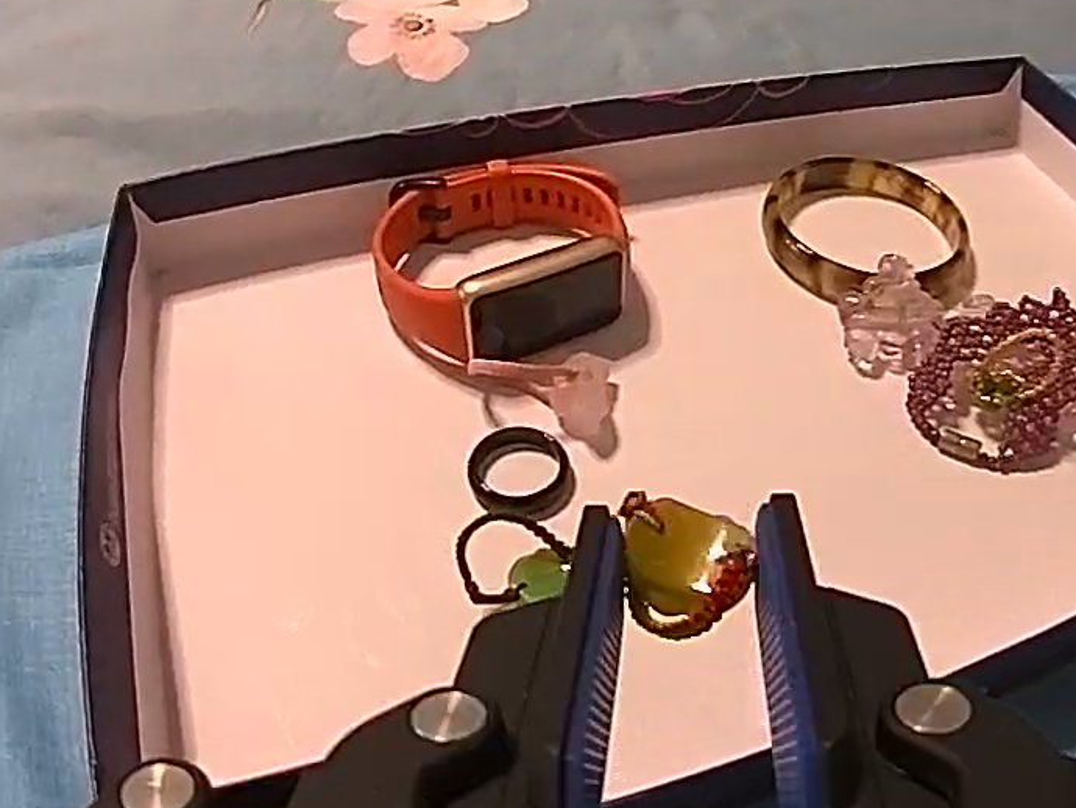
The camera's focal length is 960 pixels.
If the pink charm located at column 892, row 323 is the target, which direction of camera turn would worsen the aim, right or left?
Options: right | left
left
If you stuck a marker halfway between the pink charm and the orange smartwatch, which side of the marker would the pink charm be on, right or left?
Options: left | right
right
